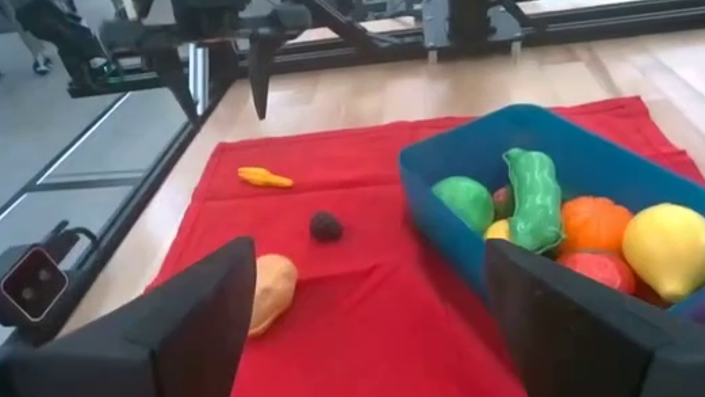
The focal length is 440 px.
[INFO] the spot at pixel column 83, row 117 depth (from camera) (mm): 2783
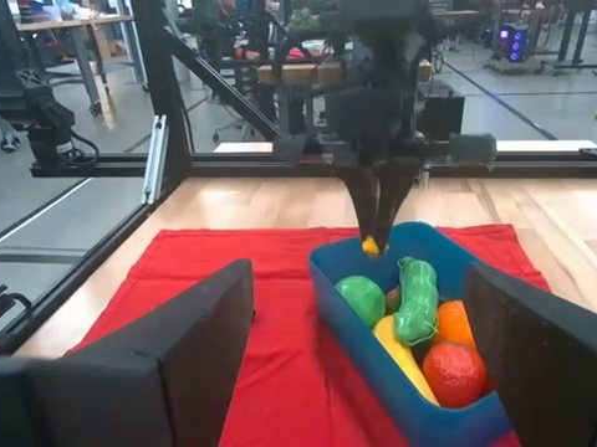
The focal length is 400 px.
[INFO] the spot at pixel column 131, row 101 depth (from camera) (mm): 4468
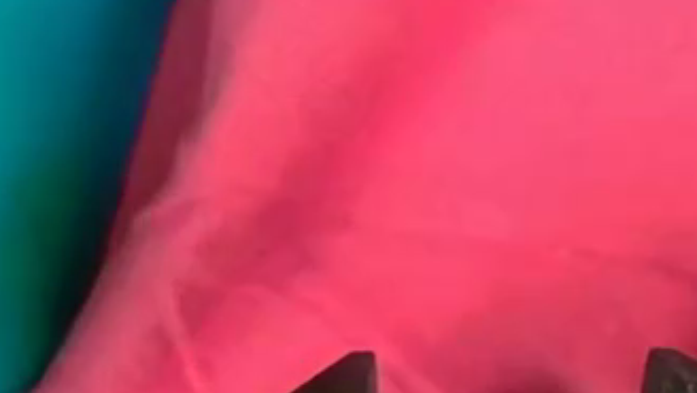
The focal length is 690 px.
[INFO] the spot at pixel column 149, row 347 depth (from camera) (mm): 130
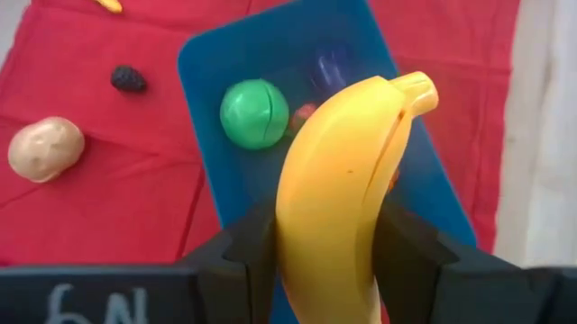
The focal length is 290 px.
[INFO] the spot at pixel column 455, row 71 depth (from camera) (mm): 234
